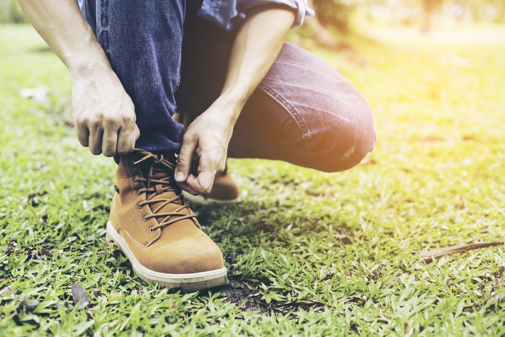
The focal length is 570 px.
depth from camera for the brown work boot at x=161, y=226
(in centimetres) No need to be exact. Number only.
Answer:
89
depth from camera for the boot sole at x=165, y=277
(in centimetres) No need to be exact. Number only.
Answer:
86
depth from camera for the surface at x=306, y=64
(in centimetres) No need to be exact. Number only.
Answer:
108
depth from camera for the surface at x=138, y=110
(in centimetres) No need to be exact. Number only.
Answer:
88
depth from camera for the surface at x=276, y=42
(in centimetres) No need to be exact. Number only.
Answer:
101
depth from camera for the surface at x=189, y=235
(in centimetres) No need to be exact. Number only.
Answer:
89
